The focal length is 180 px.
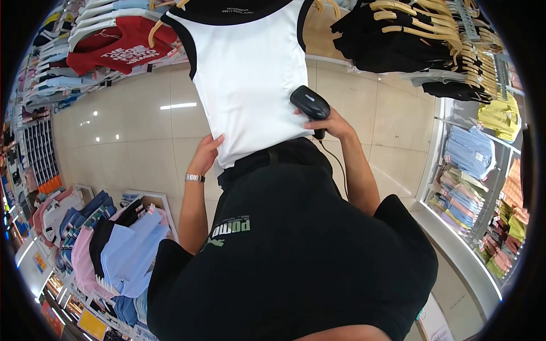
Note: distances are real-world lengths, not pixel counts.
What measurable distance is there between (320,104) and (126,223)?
131.5cm

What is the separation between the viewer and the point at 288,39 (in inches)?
12.01

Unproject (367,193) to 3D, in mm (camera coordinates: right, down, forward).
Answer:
(258, 62, 395)

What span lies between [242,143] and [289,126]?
13.7 centimetres

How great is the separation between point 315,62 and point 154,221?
170.0cm

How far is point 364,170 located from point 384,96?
1.244 m

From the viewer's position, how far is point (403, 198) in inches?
56.15

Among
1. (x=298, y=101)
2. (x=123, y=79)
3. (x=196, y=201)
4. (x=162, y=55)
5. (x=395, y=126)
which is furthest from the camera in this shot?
(x=395, y=126)

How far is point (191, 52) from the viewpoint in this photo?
0.285m

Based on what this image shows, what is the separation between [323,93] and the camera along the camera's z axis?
1.199 meters

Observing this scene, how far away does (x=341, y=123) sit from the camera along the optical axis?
404mm

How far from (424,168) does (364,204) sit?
5.920 feet

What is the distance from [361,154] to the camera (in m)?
0.412

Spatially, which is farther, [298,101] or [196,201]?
[196,201]

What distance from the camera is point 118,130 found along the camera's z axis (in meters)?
1.174

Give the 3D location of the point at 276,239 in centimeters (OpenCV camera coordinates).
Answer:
(1.7, 13.6, 32.0)

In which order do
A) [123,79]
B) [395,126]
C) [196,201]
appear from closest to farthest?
[196,201], [123,79], [395,126]

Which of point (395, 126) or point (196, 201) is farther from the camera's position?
point (395, 126)

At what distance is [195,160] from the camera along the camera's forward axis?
0.445 m

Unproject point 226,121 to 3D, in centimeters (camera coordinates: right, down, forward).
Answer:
(-10.5, -12.4, 43.3)

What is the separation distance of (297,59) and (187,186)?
0.434 meters

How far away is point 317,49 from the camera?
1.003m
